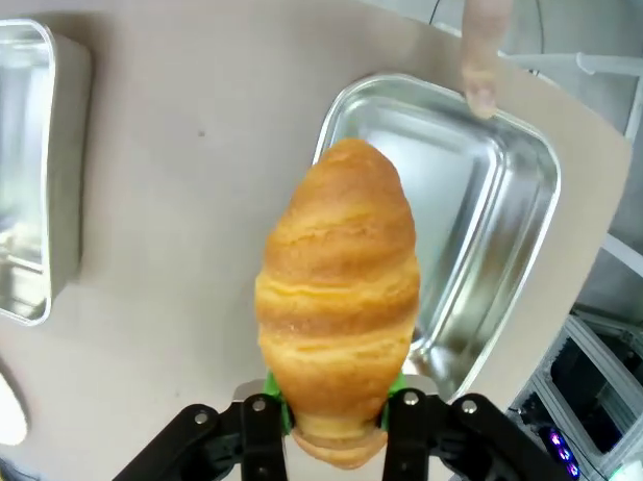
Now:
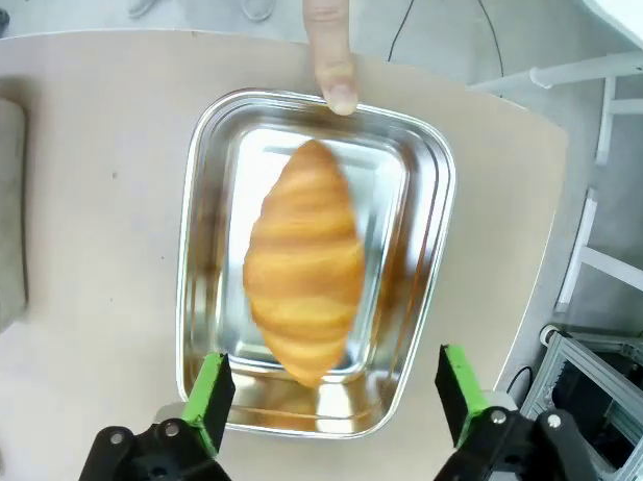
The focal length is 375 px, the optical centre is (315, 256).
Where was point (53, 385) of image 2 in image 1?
[102, 346]
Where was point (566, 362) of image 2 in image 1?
[568, 339]
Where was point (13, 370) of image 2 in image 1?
[55, 329]
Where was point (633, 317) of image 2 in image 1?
[635, 304]
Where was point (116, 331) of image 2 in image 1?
[184, 295]
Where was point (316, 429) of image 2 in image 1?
hidden
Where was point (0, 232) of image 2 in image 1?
[61, 190]
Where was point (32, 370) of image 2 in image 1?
[79, 330]
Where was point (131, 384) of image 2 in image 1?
[194, 347]
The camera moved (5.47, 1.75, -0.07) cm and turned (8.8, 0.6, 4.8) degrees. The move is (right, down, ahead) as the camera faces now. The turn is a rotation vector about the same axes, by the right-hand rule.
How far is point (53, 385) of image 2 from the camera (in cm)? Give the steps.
Same point in image 1: (102, 346)
Lens distortion: too large to triangulate
Estimated depth ≈ 25.0 cm
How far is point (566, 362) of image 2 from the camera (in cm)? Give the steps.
Same point in image 1: (568, 339)
Lens distortion: too large to triangulate
Estimated depth ≈ 114.2 cm
